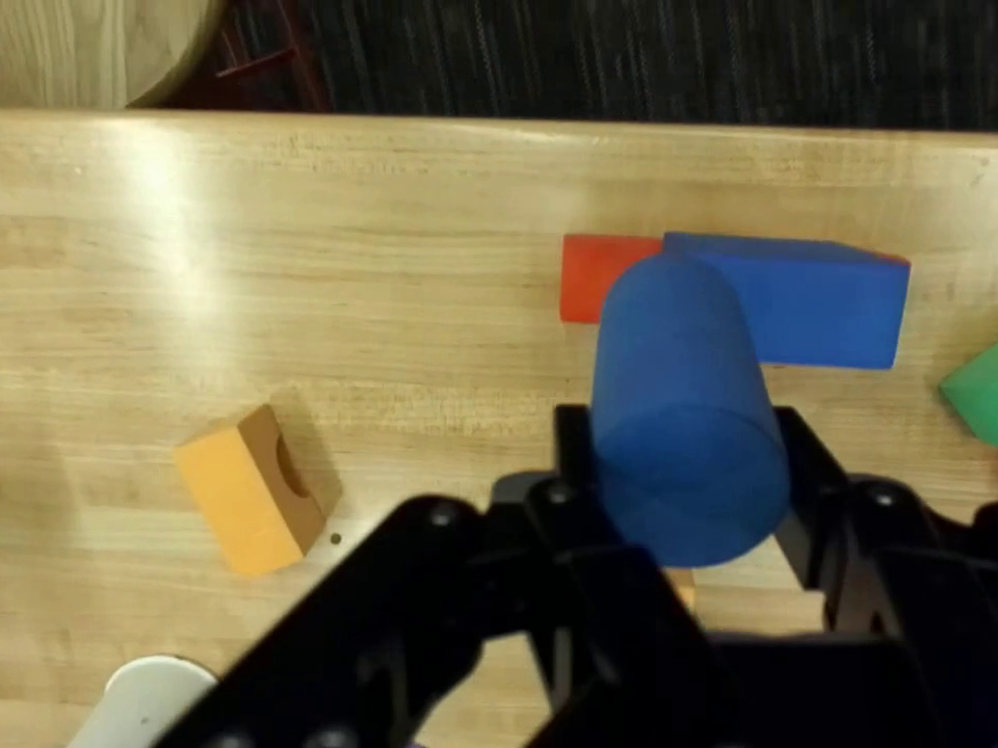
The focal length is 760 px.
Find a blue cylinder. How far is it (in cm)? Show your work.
Location: (689, 445)
Edges: (593, 428), (766, 393)
Span in pixels = √((766 − 593)² + (428 − 393)²) = 177 px
Physical span ≈ 3.5 cm
Distance from the camera = focal length × physical span / span in pixels = 760 × 3.5 / 177 = 15.0 cm
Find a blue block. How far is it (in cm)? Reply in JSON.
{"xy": [818, 289], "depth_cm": 25.7}
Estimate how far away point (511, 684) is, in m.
0.437
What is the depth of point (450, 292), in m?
0.380
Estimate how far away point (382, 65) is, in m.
1.323
